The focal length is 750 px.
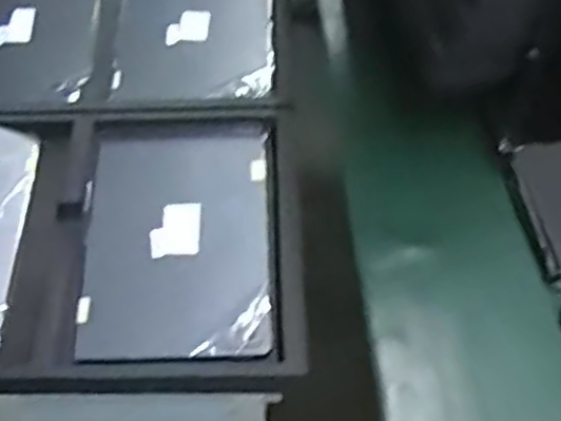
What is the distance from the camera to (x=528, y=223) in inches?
21.58

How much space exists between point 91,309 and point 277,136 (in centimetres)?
25.1

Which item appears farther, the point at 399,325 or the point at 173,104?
the point at 173,104

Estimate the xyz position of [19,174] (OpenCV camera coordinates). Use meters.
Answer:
(-0.249, -0.035, 0.703)

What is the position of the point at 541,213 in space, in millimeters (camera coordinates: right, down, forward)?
(184, 3, 549)

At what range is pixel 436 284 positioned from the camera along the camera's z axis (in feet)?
1.760

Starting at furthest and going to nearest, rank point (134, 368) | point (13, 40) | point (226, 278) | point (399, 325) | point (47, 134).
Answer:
point (13, 40), point (47, 134), point (226, 278), point (134, 368), point (399, 325)

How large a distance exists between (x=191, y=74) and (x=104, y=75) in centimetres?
9.2

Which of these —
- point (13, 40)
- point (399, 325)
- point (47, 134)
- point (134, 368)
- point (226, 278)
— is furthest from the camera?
point (13, 40)

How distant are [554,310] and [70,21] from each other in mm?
594

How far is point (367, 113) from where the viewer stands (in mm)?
660

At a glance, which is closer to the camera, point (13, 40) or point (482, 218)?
point (482, 218)

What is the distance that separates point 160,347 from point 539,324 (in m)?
0.289

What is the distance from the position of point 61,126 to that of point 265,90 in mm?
211

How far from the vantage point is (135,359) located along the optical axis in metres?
0.601

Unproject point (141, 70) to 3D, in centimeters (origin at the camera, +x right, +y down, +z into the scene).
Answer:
(-14.8, -14.9, 80.2)

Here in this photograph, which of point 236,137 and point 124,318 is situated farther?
point 236,137

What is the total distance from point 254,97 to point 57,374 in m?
0.343

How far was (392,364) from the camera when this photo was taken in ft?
1.638

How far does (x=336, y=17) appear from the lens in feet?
2.314

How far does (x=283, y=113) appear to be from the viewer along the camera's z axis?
2.457ft

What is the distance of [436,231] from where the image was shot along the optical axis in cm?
55.5

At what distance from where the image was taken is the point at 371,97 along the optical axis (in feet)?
2.185
